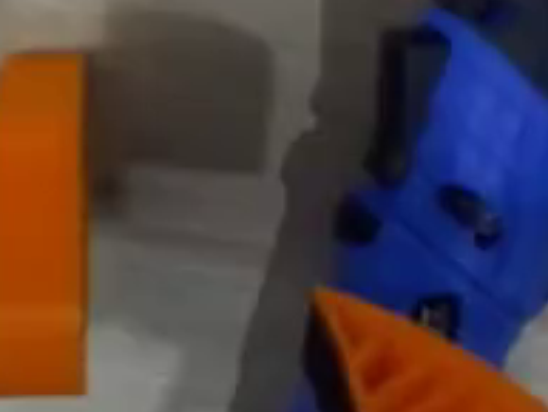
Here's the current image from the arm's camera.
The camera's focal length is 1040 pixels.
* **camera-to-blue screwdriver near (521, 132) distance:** 23.7 centimeters.
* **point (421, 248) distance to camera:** 24.5 centimeters.
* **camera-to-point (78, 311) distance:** 19.1 centimeters.
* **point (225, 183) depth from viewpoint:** 27.3 centimeters.
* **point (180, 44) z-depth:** 25.5 centimeters.
